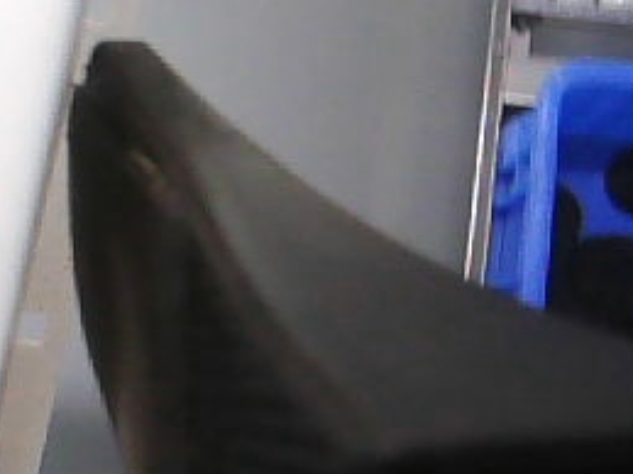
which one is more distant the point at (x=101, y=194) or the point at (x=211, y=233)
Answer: point at (x=101, y=194)
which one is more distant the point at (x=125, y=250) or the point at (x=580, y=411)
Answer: point at (x=125, y=250)
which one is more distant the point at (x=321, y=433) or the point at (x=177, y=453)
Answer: point at (x=177, y=453)
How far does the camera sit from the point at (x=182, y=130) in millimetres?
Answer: 102
